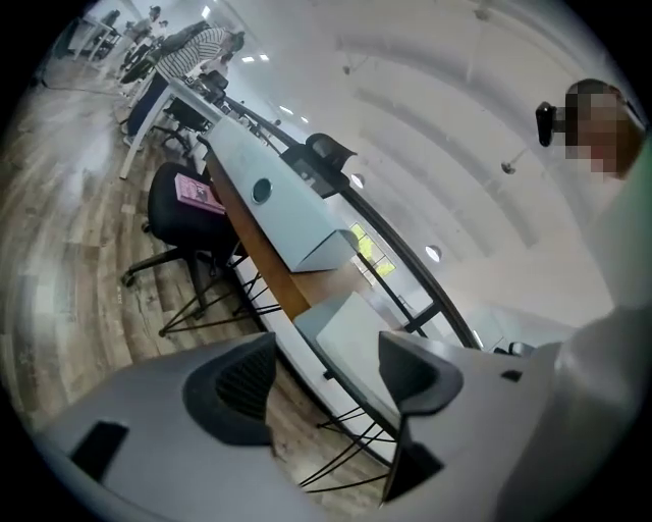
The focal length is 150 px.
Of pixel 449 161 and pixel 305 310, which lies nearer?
pixel 305 310

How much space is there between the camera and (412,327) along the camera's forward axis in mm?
712

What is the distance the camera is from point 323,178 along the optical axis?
2.330 ft

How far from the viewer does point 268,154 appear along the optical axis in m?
0.150

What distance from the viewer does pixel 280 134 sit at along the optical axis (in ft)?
3.498

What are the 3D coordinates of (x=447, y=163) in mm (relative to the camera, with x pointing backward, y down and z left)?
(-2458, -2063, -2677)

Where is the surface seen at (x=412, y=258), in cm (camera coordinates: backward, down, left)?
(-70.7, -0.6, -44.4)

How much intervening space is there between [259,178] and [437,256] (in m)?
4.362

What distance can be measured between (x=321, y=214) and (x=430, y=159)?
4332mm

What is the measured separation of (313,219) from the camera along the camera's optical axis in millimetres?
128

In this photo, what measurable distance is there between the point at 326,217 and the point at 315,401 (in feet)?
3.891

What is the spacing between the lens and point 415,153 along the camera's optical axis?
3.069m

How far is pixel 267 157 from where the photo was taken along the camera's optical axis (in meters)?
0.149

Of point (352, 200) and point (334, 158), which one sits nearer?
point (334, 158)

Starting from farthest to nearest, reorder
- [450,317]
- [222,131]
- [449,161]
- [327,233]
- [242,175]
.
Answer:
[449,161]
[450,317]
[222,131]
[242,175]
[327,233]

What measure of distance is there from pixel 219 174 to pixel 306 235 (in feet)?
0.636

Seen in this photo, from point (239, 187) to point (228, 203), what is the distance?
32 millimetres

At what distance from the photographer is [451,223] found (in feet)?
11.901

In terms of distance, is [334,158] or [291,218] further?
[334,158]

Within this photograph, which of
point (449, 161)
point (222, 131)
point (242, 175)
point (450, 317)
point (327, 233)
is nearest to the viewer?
point (327, 233)

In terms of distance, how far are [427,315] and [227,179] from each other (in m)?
0.944

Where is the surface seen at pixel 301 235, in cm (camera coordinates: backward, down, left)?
(-13.2, -2.1, 1.9)

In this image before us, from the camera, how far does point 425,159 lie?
2.945 metres
